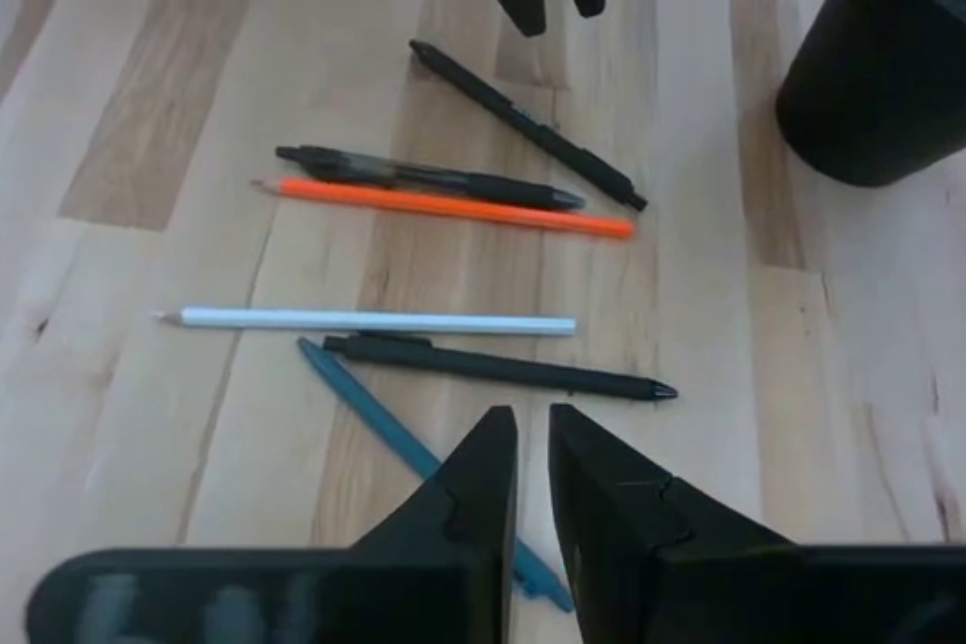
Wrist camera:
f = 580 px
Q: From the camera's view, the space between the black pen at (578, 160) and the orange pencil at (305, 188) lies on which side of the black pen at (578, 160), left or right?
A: left
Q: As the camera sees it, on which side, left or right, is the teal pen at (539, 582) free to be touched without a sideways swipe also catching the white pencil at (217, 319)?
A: right
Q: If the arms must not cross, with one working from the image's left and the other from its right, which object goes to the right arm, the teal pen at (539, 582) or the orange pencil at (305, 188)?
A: the teal pen
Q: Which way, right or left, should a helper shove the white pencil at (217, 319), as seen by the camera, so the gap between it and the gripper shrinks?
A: right
